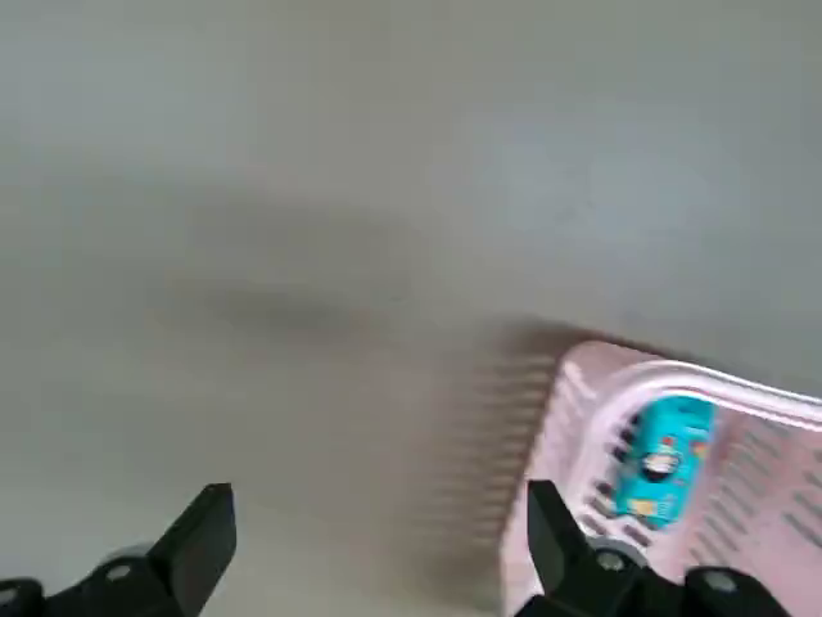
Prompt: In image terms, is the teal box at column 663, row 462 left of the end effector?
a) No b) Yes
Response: a

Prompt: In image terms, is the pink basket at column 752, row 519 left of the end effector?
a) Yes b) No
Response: b

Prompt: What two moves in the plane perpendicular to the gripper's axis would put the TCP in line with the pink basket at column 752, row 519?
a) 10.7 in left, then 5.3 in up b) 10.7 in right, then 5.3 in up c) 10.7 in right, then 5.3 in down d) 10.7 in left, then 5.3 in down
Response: c

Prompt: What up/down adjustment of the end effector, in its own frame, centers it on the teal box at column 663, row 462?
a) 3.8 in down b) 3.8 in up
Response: a

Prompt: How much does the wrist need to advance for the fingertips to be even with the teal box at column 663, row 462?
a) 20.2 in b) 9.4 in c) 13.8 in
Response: b

